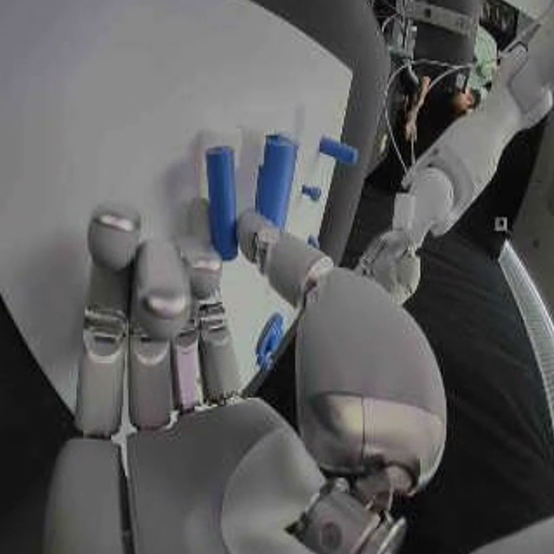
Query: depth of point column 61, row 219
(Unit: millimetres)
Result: About 70 millimetres.
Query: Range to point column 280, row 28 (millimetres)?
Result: About 132 millimetres.
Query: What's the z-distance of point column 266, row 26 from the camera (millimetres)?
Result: About 121 millimetres.
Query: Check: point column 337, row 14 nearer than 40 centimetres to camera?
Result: Yes.
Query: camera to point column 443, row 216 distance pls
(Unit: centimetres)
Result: About 34.8 centimetres.
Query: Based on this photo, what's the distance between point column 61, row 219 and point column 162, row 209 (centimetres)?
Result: About 5.4 centimetres.
